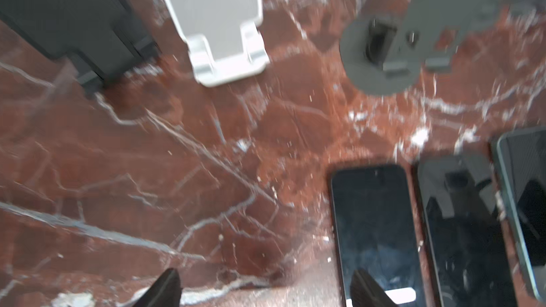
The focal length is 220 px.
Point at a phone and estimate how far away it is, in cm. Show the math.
Pixel: (376, 243)
Edge pixels: (339, 258), (417, 247)
Span in the image = √((417 − 339)² + (258 − 247)²) = 79 px
Physical span ≈ 7.3 cm
Distance from the camera = focal length × physical span ÷ span in the image = 220 × 7.3 ÷ 79 = 20.3 cm
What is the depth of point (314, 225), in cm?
20.4
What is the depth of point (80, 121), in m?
0.200
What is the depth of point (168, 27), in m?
0.215
